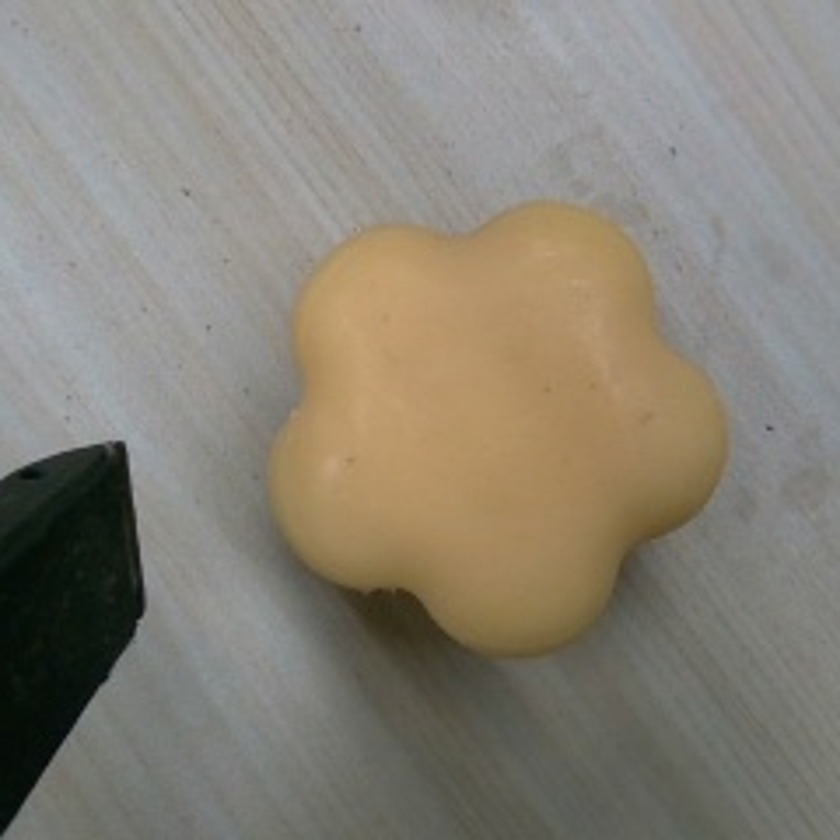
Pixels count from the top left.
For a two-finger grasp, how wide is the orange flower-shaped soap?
5.8 centimeters

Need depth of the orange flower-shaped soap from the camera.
10.0 centimeters

